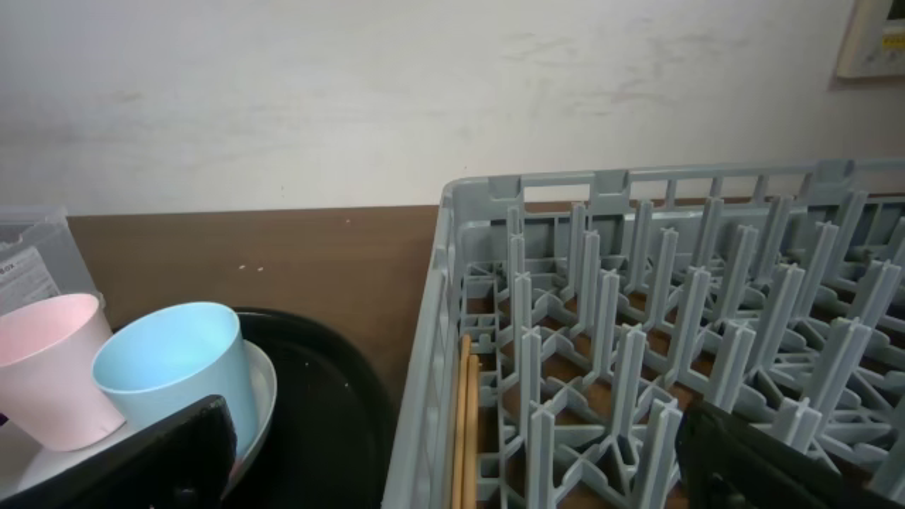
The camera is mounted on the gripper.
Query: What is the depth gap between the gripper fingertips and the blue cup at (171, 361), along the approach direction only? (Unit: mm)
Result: 158
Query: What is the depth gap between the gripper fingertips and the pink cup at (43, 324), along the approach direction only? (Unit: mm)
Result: 184
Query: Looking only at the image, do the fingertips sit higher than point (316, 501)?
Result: yes
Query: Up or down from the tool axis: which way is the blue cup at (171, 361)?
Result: down
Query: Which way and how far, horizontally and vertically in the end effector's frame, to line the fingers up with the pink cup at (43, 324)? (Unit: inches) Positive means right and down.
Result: [-10.8, 3.9]
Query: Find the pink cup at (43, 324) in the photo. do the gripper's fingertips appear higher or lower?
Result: lower
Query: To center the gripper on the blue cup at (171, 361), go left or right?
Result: left
